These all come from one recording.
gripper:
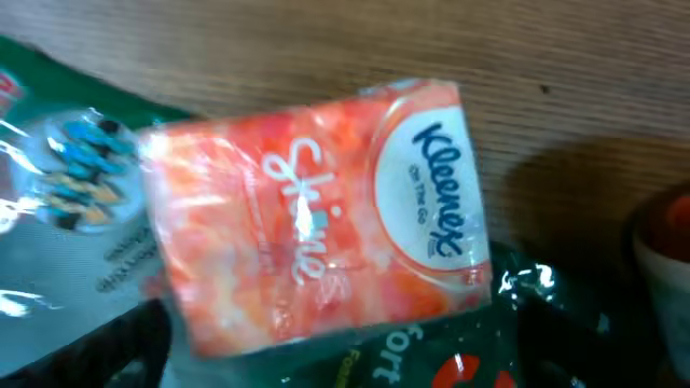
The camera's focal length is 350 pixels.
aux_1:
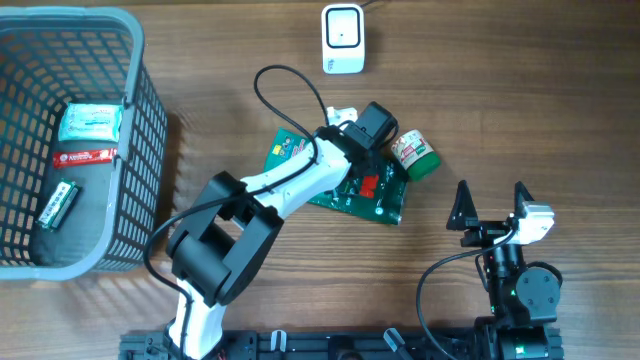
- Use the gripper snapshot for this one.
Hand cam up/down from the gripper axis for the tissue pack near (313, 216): Up.
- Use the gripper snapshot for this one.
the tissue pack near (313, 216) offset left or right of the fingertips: Left by 7 millimeters.
